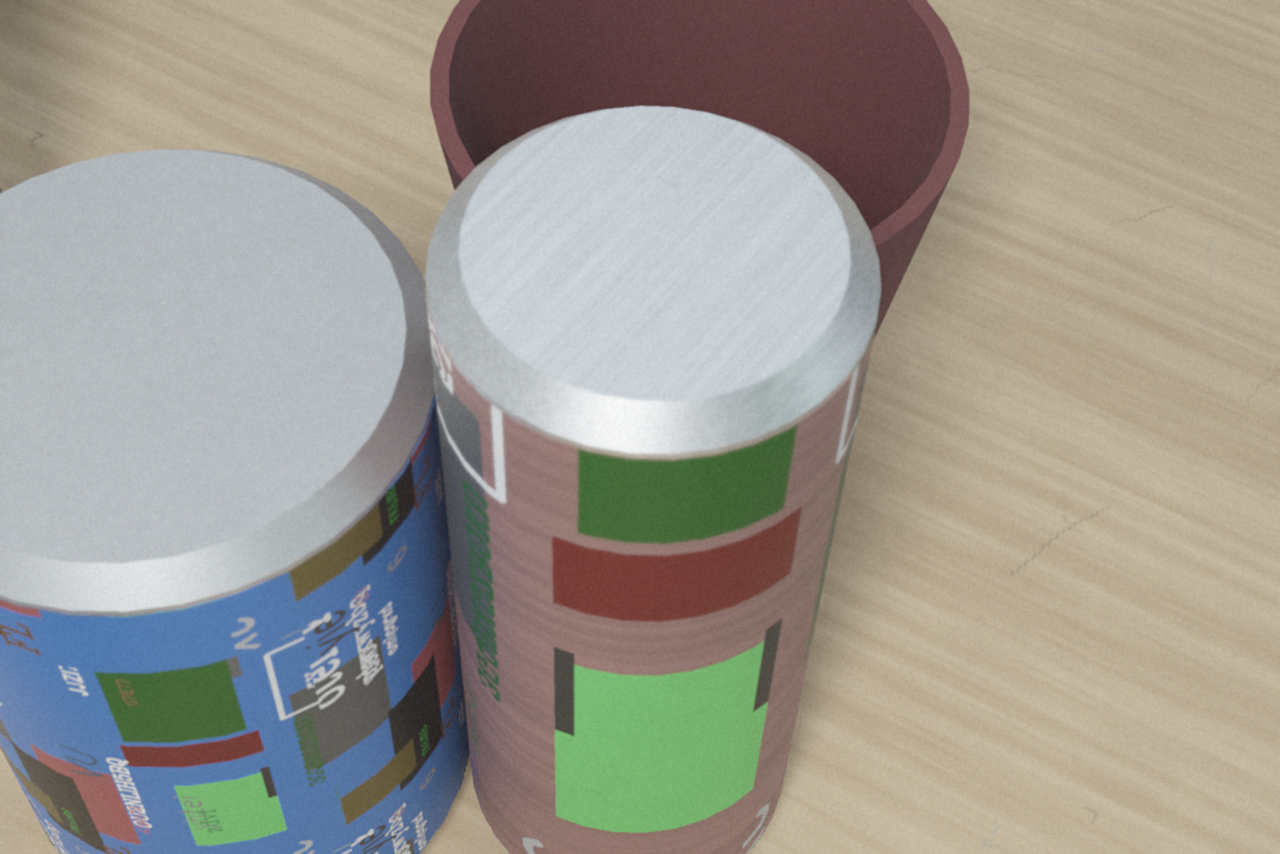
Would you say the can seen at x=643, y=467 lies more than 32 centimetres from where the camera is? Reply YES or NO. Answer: NO.
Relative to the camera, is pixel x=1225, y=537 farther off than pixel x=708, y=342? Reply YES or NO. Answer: YES.
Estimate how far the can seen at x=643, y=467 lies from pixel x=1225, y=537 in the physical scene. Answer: 18.6 centimetres.
